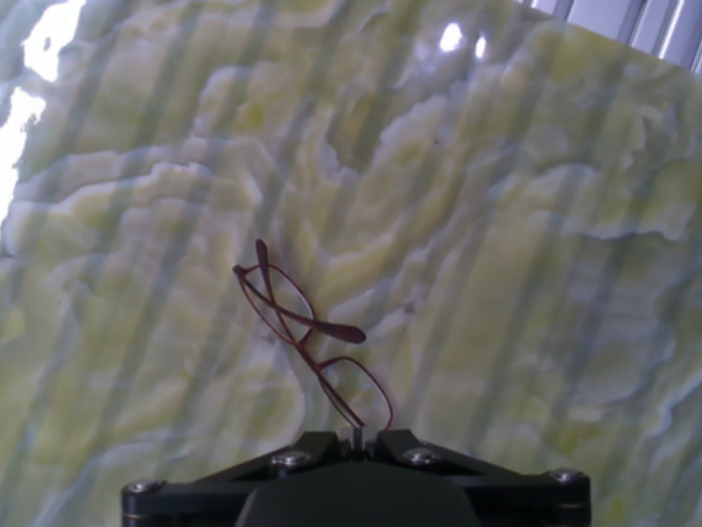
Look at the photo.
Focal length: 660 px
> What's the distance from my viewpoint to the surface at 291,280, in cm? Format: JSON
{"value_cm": 38.3}
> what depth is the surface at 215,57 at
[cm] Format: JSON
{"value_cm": 38.4}
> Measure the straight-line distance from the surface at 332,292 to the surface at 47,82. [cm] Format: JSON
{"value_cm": 20.3}
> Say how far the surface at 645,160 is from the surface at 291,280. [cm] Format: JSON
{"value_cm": 21.7}
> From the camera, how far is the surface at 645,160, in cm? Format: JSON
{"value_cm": 37.9}
